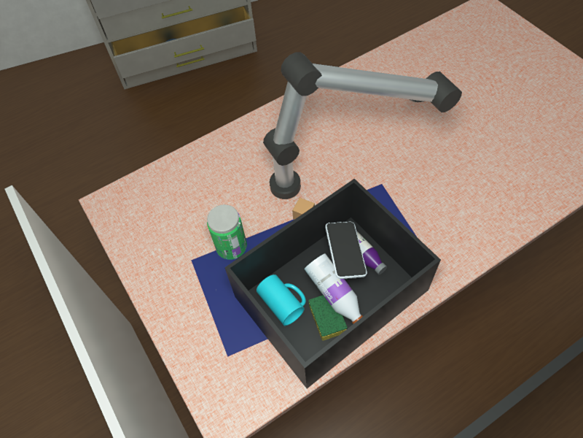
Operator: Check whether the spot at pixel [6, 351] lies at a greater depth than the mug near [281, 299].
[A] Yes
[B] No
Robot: A
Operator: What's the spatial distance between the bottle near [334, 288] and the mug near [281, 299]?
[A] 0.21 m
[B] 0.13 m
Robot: B
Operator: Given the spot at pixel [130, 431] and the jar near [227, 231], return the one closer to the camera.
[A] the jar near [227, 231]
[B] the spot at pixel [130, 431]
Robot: B
